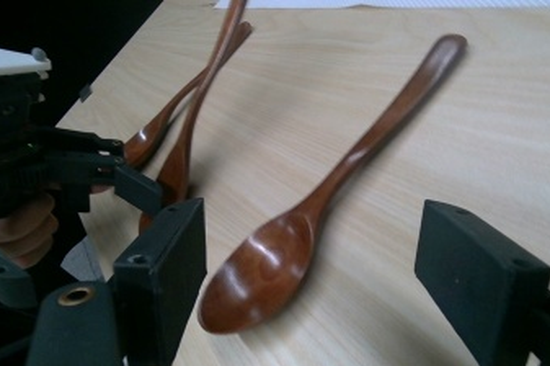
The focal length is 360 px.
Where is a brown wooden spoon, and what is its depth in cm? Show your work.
Pixel: (252, 288)
Opposite edges: (213, 332), (464, 39)
Apparent size = sqrt((464 - 213)^2 + (332 - 39)^2) = 386 px
True size: about 17.8 cm
Distance = focal length * true size / apparent size = 360 * 17.8 / 386 = 16.6 cm
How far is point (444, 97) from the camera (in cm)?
16.6
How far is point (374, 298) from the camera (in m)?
0.138
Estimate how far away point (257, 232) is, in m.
0.172
